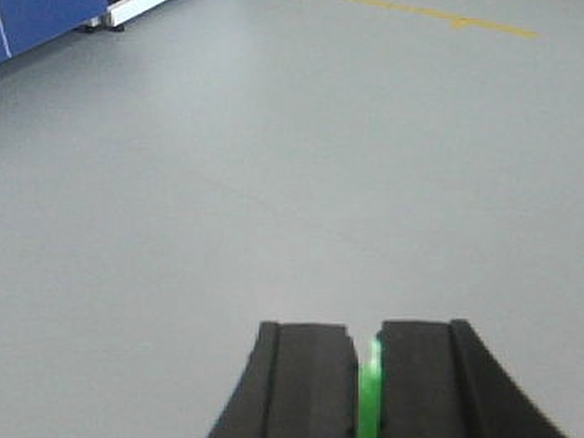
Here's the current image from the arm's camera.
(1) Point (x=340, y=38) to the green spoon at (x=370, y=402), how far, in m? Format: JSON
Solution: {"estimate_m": 2.549}
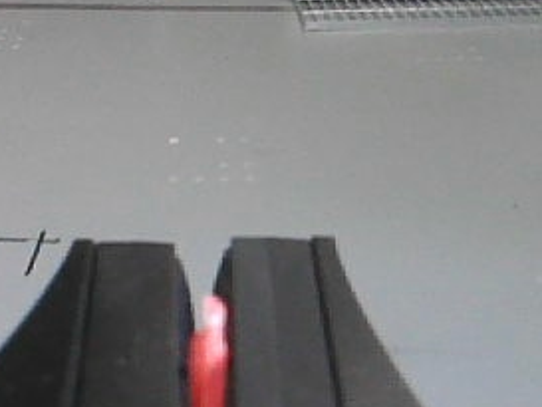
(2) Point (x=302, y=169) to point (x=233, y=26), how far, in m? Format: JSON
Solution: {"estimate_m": 0.751}
